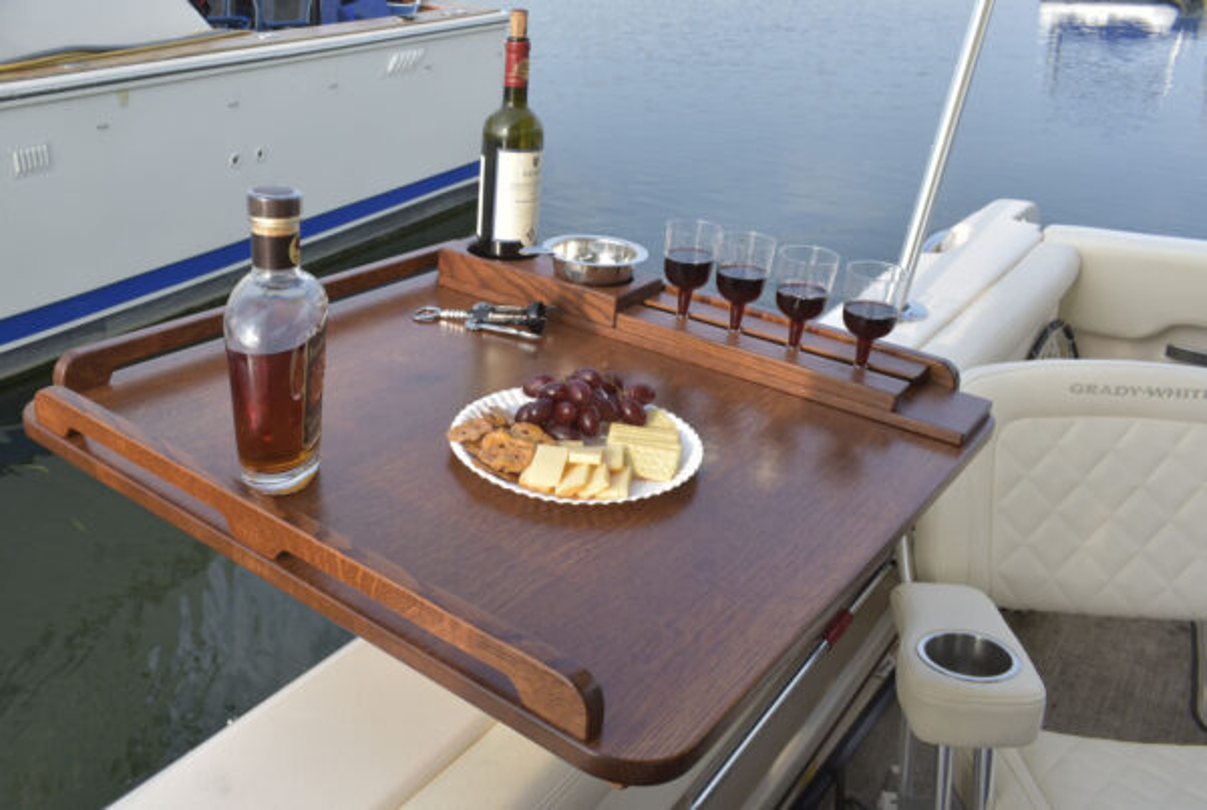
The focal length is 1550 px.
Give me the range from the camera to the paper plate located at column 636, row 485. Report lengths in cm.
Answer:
141cm
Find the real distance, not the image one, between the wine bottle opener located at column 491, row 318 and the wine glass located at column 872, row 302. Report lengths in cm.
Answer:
43cm
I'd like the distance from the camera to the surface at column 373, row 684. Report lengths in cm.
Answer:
137cm
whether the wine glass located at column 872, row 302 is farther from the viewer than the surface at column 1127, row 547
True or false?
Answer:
false
